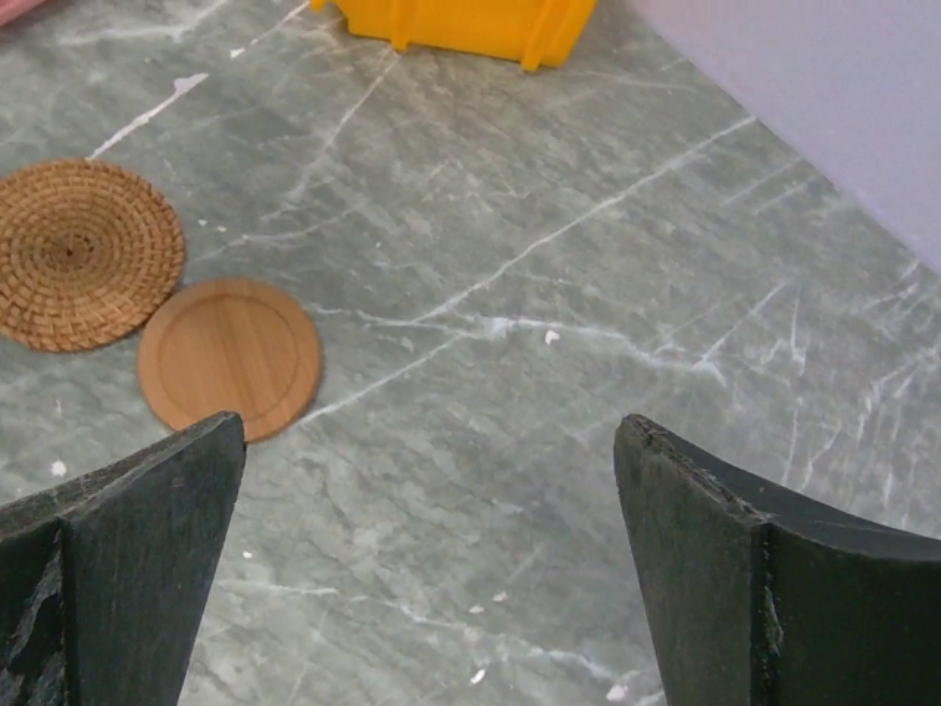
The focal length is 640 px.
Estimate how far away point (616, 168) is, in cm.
42.9
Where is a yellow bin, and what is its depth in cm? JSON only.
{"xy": [521, 30], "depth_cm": 40.2}
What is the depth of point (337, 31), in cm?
40.9
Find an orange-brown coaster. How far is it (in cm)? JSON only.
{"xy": [71, 243], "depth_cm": 32.8}
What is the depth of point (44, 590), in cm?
7.7
